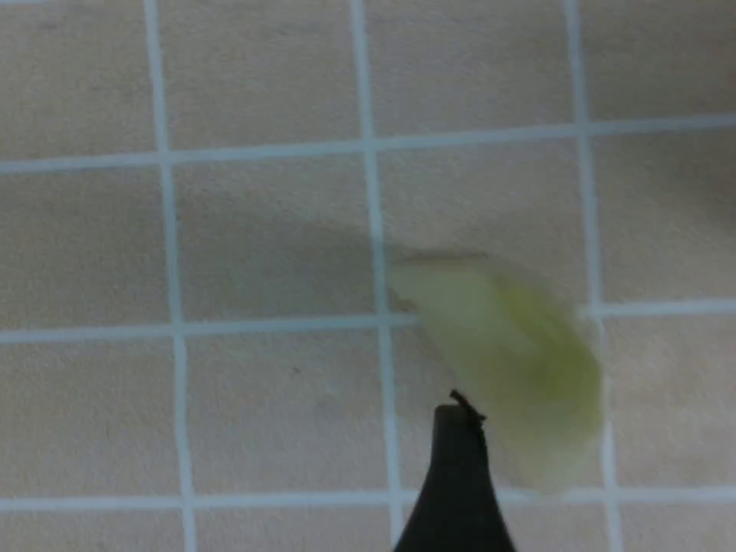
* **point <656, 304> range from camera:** 157 mm.
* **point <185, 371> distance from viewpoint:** 162 mm.
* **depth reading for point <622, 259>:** 157 mm.
